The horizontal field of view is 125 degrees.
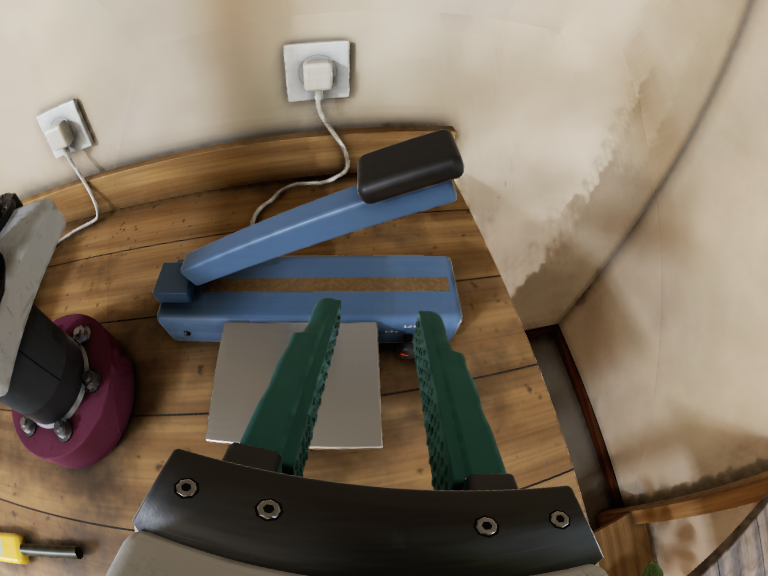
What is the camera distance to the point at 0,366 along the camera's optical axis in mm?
138

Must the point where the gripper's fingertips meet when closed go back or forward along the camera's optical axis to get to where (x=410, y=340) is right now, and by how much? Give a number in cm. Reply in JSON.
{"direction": "forward", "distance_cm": 15.6}

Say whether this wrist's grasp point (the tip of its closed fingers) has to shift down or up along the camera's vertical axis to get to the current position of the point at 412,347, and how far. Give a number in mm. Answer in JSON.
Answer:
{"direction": "down", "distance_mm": 38}

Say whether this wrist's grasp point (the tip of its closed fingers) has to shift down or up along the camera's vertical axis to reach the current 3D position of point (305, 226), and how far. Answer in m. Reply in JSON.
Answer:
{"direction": "up", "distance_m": 0.060}

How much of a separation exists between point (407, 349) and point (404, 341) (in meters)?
0.014

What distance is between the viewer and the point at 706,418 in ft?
1.884

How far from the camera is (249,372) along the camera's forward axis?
0.890 feet

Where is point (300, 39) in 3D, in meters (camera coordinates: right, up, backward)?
(-0.105, 0.312, -0.359)

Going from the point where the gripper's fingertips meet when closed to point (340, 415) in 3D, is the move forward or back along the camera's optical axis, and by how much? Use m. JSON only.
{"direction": "forward", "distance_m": 0.089}

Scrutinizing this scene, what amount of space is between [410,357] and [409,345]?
0.65 inches

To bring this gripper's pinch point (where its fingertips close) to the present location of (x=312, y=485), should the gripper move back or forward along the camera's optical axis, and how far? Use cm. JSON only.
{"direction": "back", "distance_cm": 11.3}

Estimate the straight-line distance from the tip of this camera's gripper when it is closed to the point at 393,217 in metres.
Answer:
0.103

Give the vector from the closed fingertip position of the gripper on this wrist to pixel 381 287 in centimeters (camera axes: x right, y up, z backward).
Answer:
(0.1, 1.6, -16.1)

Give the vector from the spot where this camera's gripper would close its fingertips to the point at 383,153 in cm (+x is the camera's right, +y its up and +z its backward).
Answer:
(0.3, 10.6, -5.8)

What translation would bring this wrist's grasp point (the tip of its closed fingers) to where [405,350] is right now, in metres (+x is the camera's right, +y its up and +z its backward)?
(0.022, -0.040, -0.146)

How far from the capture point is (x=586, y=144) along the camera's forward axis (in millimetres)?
568

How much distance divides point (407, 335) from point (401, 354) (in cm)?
2.0

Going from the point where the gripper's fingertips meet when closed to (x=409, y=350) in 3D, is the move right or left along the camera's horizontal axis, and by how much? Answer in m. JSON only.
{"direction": "right", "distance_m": 0.026}

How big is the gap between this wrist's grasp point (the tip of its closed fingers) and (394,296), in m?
0.157

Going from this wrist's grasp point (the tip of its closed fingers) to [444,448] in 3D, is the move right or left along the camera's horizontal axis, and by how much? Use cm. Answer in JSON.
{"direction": "right", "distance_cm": 1.9}
